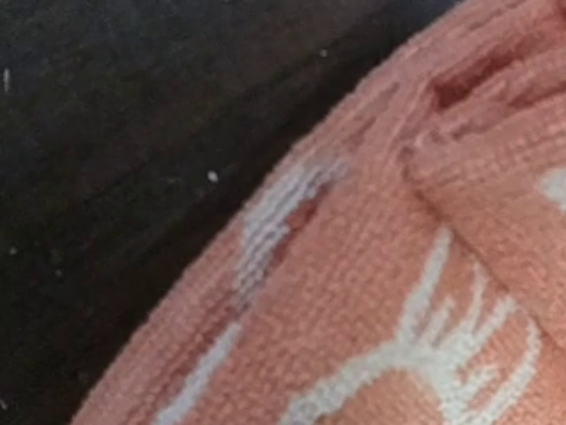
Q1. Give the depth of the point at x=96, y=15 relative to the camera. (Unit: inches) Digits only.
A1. 3.2

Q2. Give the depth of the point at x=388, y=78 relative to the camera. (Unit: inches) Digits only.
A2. 3.4

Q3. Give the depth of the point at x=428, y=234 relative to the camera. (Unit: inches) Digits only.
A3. 3.1

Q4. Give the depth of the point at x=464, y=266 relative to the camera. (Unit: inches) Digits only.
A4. 3.3

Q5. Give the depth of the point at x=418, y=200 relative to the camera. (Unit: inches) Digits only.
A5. 3.1

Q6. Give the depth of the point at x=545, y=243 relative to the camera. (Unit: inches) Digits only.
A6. 3.1

